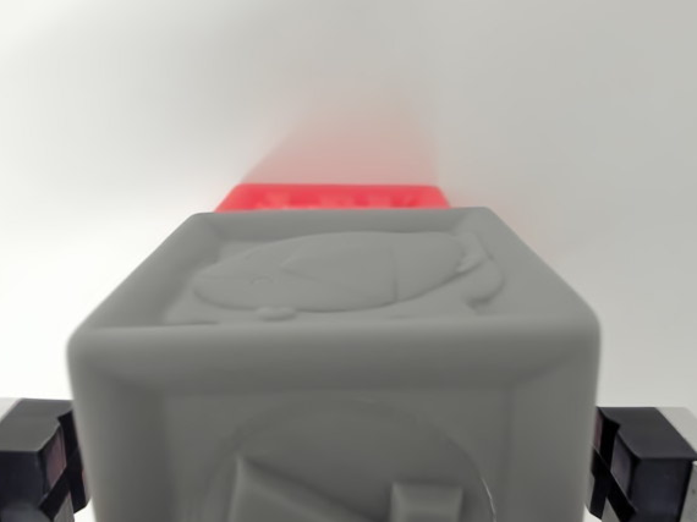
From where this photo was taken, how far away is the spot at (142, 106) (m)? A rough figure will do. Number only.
0.16

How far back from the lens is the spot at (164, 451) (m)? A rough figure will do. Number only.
0.07

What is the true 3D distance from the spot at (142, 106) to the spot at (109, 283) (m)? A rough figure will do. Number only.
0.05

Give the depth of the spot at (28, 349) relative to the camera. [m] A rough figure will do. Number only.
0.18

